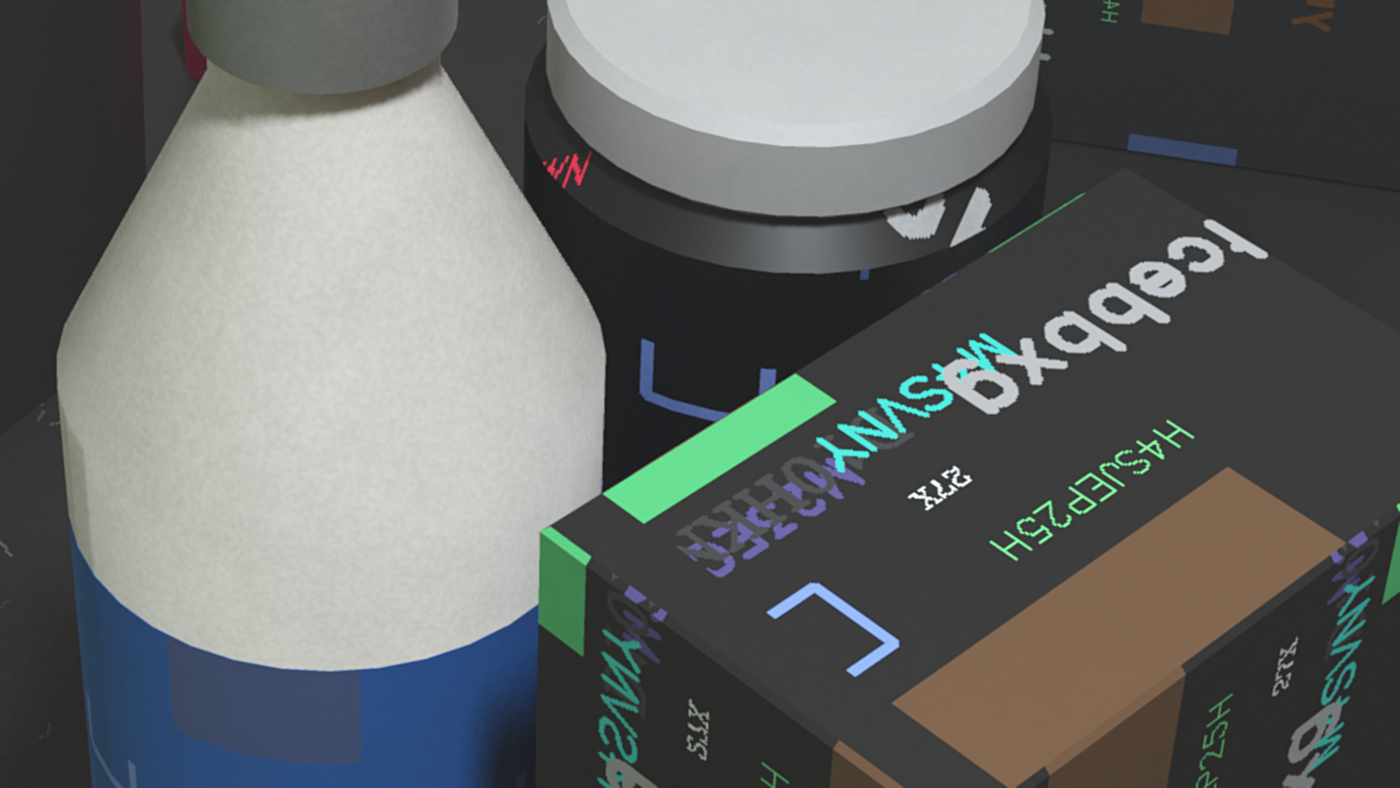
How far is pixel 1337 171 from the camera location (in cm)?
73.4

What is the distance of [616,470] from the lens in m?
0.529

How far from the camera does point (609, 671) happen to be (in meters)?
0.427

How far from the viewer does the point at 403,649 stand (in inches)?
17.90

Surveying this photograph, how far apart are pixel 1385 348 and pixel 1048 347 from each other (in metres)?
0.039

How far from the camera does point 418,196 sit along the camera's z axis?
17.12 inches

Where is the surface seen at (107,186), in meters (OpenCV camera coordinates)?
(-0.102, -0.036, 0.671)

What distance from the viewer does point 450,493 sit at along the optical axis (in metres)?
0.444

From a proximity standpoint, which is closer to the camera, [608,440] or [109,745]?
[109,745]

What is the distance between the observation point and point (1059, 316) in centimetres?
45.4

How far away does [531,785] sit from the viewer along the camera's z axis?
0.484 m

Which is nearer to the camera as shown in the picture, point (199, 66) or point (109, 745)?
point (109, 745)

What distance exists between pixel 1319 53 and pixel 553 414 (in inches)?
11.92

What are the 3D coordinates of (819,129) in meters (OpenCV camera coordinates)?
(0.015, -0.033, 0.488)

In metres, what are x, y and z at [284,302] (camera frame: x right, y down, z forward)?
(-0.046, -0.010, 0.434)

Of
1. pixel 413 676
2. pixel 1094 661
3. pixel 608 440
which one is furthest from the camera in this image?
pixel 608 440

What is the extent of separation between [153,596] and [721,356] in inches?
3.51

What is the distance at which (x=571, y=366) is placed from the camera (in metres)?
0.457

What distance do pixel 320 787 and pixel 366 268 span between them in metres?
0.070

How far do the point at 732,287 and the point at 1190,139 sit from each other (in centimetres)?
25.4

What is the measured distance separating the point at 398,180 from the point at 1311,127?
33.1 cm

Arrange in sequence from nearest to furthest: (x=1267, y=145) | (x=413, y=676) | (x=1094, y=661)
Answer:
(x=1094, y=661) → (x=413, y=676) → (x=1267, y=145)

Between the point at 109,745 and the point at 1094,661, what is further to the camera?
the point at 109,745
